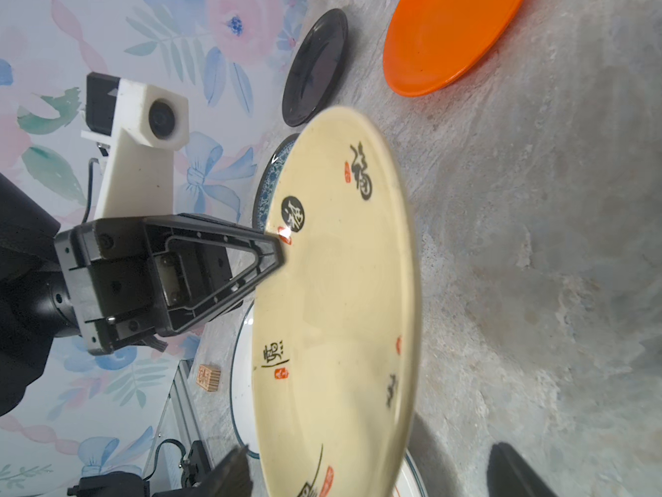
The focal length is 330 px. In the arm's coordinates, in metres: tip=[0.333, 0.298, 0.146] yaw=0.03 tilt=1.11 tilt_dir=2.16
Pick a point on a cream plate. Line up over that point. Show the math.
Cream plate: at (338, 304)
Where the gripper would land: (539, 446)
Offset right in the picture ≈ -0.024 m
Offset up in the picture ≈ 0.053 m
Picture right, in the arm's axes = (cos(yaw), sin(yaw)) = (cos(0.03), sin(0.03)) = (1.000, 0.030)
Picture up, in the arm's axes = (-sin(yaw), cos(yaw)) = (-0.030, 1.000)
Move = offset right · picture right + offset up · picture up = -0.024 · (1.000, 0.030) + 0.053 · (-0.030, 1.000) = (-0.026, 0.052) m
Goal = tip + move = (0.333, 0.298) + (-0.026, 0.052) = (0.307, 0.350) m
Length of the move = √((-0.026)² + 0.052²) = 0.058 m
Lined up before the move (within 0.02 m)? 0.058 ≥ 0.02, so no
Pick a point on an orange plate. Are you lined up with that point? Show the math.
Orange plate: at (454, 13)
Where the gripper would land: (539, 446)
Offset right in the picture ≈ -0.002 m
Offset up in the picture ≈ 0.326 m
Picture right, in the arm's axes = (cos(yaw), sin(yaw)) = (cos(0.03), sin(0.03)) = (1.000, 0.030)
Picture up, in the arm's axes = (-sin(yaw), cos(yaw)) = (-0.030, 1.000)
Move = offset right · picture right + offset up · picture up = -0.002 · (1.000, 0.030) + 0.326 · (-0.030, 1.000) = (-0.012, 0.326) m
Goal = tip + move = (0.333, 0.298) + (-0.012, 0.326) = (0.321, 0.624) m
Length of the move = √((-0.012)² + 0.326²) = 0.326 m
Lined up (within 0.02 m)? 0.326 ≥ 0.02, so no
